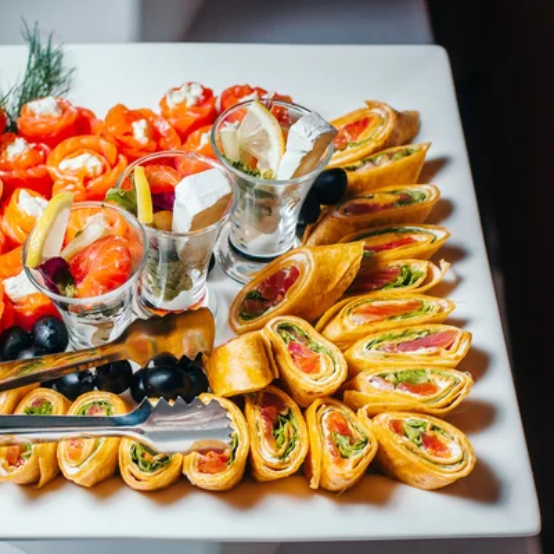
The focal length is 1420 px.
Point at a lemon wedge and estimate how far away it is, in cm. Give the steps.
Position in the image: (262, 139)
Edges: (252, 101), (272, 177)
Apparent size = √((272 − 252)² + (177 − 101)²) = 79 px
True size ≈ 3.6 cm
Distance from the camera = focal length × true size / apparent size = 1420 × 3.6 / 79 = 64.7 cm
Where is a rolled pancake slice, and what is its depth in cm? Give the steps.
Position in the image: (380, 315)
Edges: (316, 326), (453, 302)
Apparent size = √((453 − 316)² + (326 − 302)²) = 139 px
True size ≈ 6.4 cm
Distance from the camera = focal length × true size / apparent size = 1420 × 6.4 / 139 = 65.4 cm
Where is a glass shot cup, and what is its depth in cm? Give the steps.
Position in the image: (261, 201)
Edges: (248, 280), (273, 100)
Apparent size = √((273 − 248)² + (280 − 100)²) = 182 px
True size ≈ 8.6 cm
Distance from the camera = focal length × true size / apparent size = 1420 × 8.6 / 182 = 67.1 cm
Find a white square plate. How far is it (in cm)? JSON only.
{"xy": [184, 504], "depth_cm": 60.6}
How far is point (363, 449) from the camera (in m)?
0.603
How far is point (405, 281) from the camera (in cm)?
66.5
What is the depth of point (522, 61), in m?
0.888
